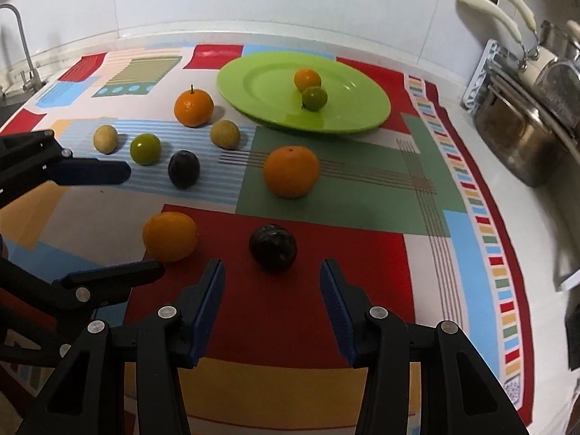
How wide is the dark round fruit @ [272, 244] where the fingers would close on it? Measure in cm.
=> 2.9 cm.
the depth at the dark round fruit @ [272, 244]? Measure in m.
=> 0.138 m.
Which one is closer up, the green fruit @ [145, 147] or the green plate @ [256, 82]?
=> The green fruit.
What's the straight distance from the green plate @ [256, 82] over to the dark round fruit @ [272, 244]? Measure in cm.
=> 23.7 cm.
